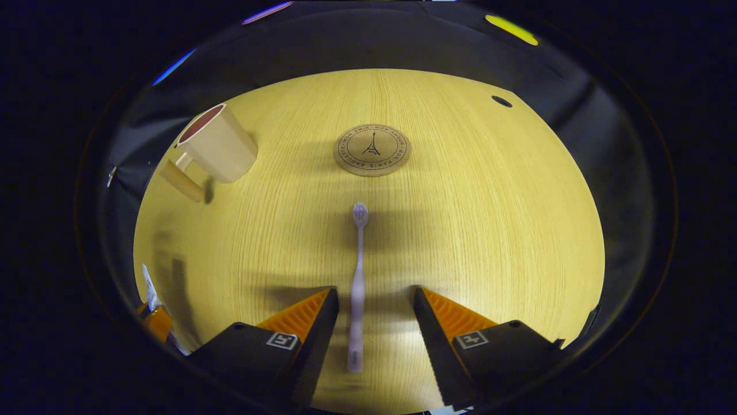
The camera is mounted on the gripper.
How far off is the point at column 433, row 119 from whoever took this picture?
23.2 cm
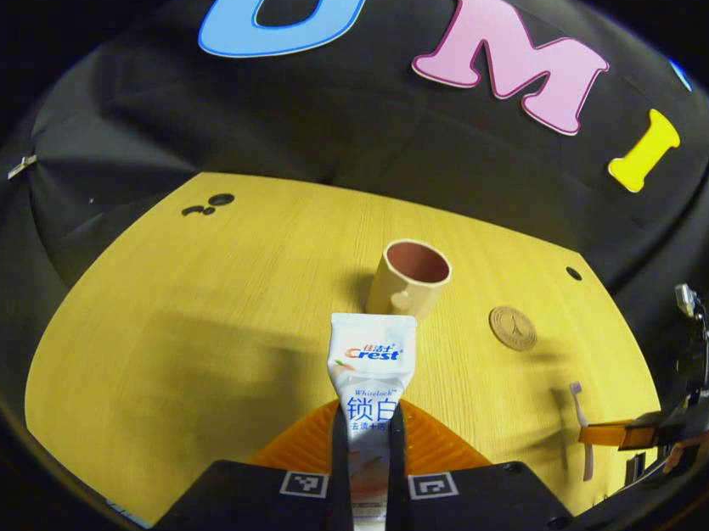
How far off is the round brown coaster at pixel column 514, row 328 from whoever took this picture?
35.7 cm
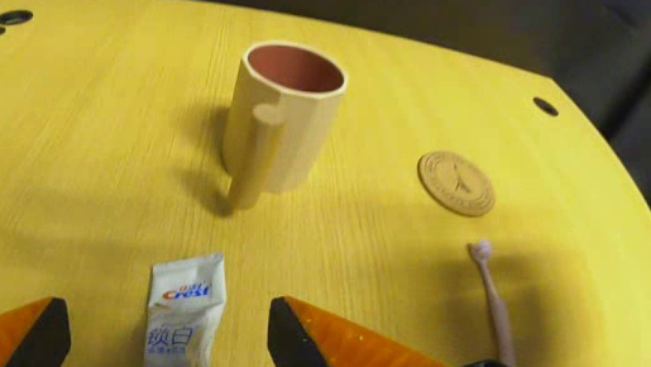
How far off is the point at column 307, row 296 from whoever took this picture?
26.0 cm
